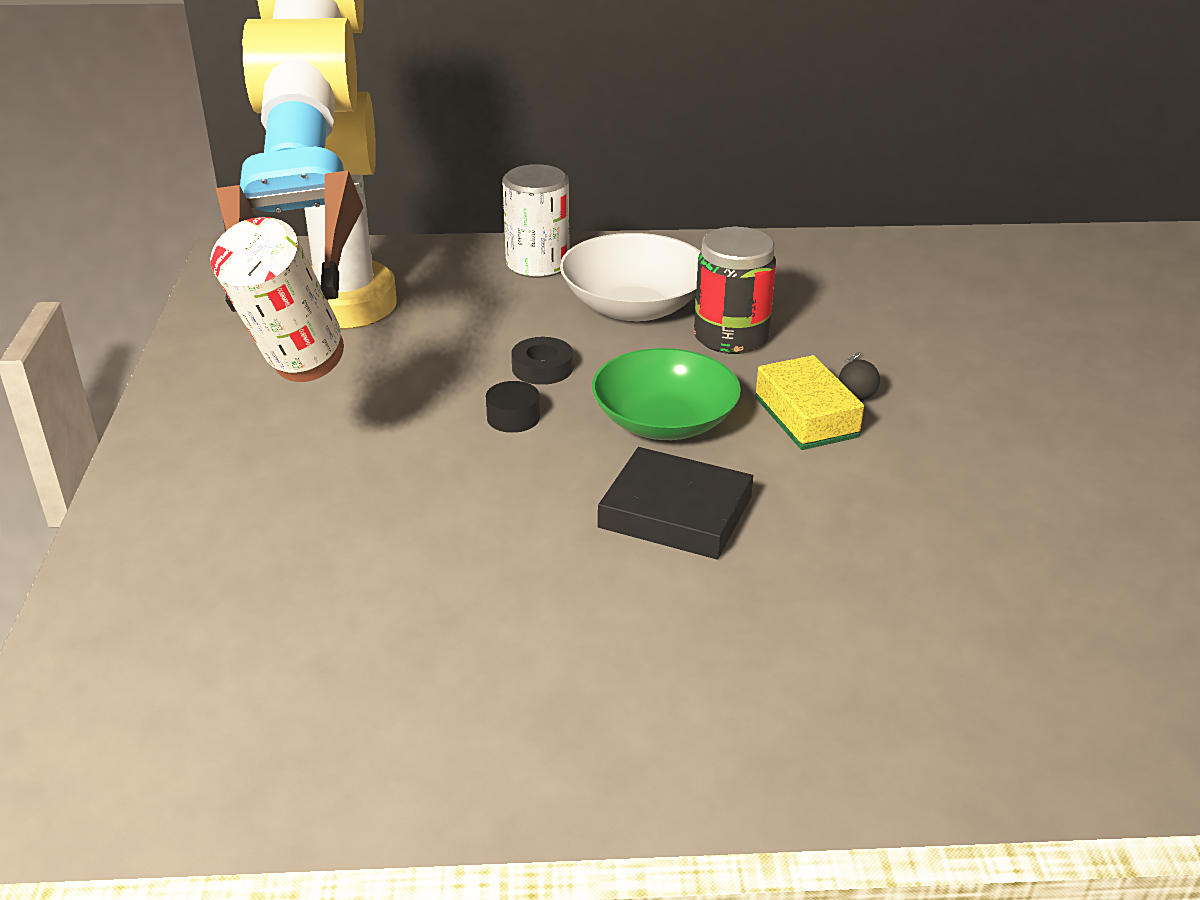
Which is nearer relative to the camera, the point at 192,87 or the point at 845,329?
the point at 845,329

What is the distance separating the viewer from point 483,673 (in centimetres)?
92.6

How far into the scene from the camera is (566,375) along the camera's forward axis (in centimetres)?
126.0

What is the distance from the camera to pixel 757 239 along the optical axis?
126.9cm

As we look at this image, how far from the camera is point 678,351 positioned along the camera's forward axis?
1234 millimetres

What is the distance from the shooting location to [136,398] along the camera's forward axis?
122.6 cm

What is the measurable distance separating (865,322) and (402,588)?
0.622 metres

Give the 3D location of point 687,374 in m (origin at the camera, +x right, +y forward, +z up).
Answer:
(0.086, 1.233, 0.074)

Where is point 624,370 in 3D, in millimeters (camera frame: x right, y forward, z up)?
(24, 1226, 78)

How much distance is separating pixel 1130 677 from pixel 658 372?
51.7cm

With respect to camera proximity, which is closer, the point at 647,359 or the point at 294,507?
the point at 294,507

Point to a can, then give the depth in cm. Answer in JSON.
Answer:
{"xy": [536, 219], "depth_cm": 139.2}

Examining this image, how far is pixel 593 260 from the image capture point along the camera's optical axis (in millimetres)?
1414

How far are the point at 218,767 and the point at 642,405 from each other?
537 millimetres

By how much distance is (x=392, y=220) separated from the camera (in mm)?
1706

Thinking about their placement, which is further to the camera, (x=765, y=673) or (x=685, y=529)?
(x=685, y=529)

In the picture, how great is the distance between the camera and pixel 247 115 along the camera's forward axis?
1612 mm

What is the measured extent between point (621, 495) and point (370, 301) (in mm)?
422
